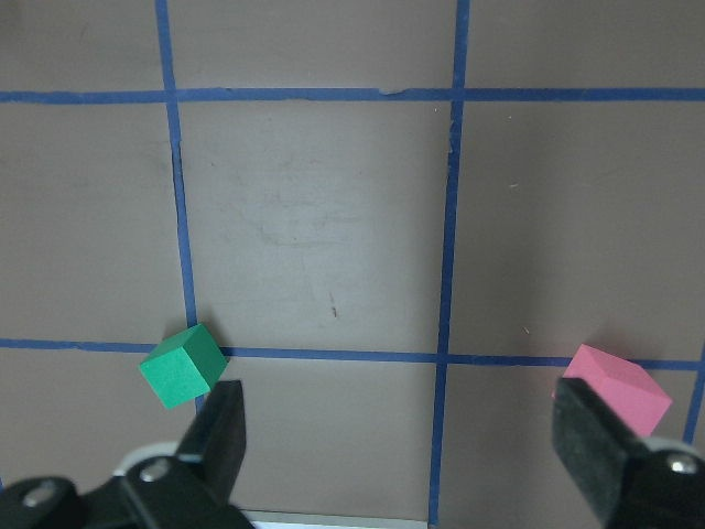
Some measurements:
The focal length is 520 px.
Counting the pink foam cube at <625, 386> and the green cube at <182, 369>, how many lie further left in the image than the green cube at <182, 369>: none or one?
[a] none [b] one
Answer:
[a] none
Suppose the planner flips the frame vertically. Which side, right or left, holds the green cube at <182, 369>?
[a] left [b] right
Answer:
[a] left
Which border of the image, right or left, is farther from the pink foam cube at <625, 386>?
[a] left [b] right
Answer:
[a] left
